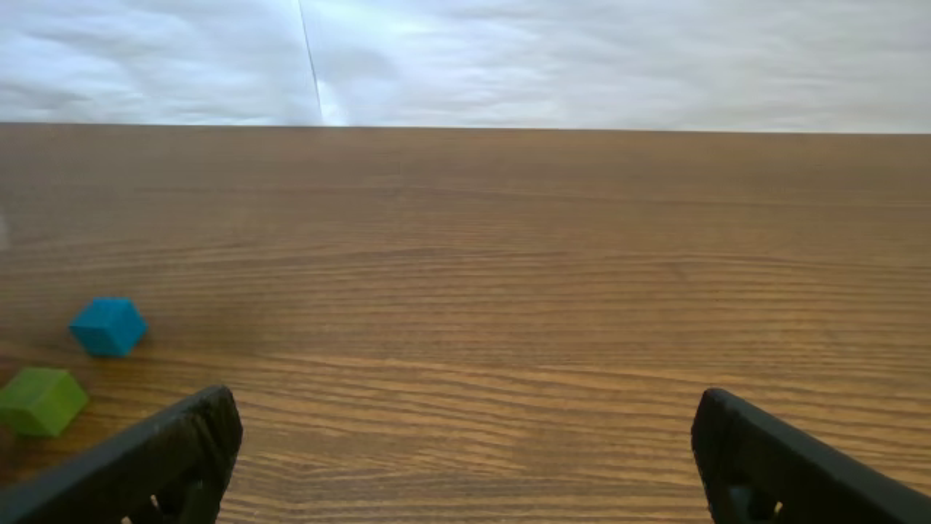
1. Does the green cube located at 44,398 need moving right or left to be centred horizontally in the frame?
right
2. Would the blue cube located at 108,326 need to travel left to come in line with the gripper, which stays still?
no
3. Does 400 millimeters of forward motion undershoot the blue cube located at 108,326, in terms of where the gripper's fingertips end up?
no
